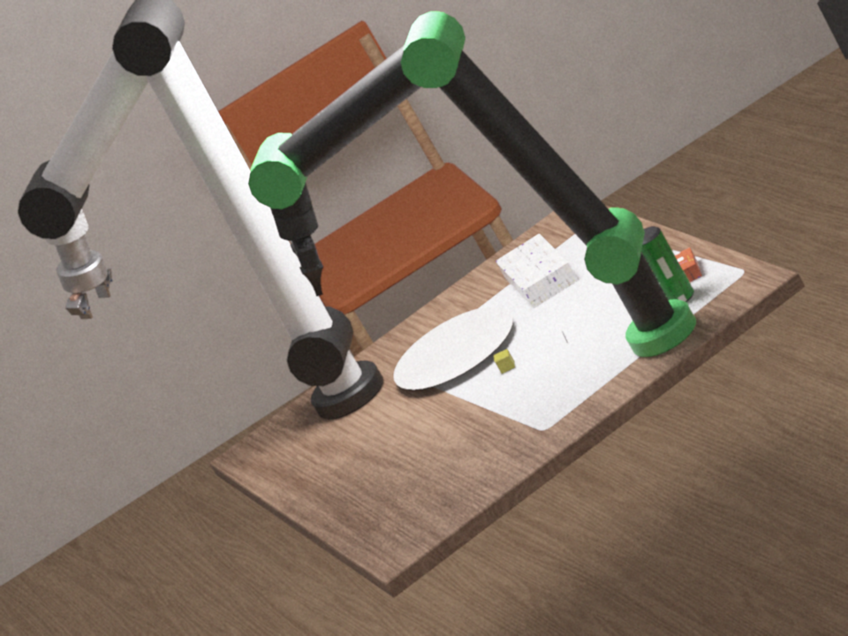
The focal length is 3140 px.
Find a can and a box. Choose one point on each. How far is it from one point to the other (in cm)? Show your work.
Can: at (665, 265), depth: about 515.6 cm
Box: at (536, 270), depth: about 549.4 cm
Offset in the image plane: about 19.9 cm
Depth offset = 549.4 - 515.6 = 33.8 cm
Distance = sqrt(offset in the image plane^2 + depth offset^2) = sqrt(19.9^2 + 33.8^2) = 39.2 cm
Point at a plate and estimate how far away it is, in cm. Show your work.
Position in the image: (452, 347)
Opposite edges: (395, 382), (510, 313)
Span in pixels = sqrt((510 - 395)^2 + (382 - 313)^2) = 134 px
Physical span: about 23.2 cm
Distance from the camera = focal length * physical span / span in pixels = 3140 * 23.2 / 134 = 543.6 cm
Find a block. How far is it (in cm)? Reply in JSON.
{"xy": [504, 361], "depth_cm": 530.0}
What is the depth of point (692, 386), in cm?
671.6
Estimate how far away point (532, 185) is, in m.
4.991
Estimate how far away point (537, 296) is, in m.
5.465
